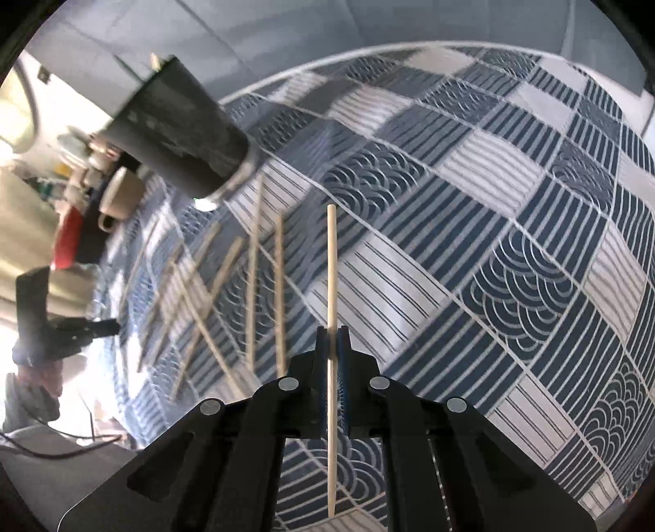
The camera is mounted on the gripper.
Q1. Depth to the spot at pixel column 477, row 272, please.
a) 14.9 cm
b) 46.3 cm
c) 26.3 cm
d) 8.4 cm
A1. a)

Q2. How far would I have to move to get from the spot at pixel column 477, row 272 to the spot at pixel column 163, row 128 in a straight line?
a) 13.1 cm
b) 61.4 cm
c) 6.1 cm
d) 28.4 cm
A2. d)

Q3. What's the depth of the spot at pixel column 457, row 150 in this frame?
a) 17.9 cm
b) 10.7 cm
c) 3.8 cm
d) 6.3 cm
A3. a)

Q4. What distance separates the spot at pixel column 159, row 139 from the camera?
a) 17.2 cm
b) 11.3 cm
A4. a)

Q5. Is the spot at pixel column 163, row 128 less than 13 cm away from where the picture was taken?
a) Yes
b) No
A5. b)

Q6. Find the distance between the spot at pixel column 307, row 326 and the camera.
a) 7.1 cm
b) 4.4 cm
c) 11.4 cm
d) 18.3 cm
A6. d)

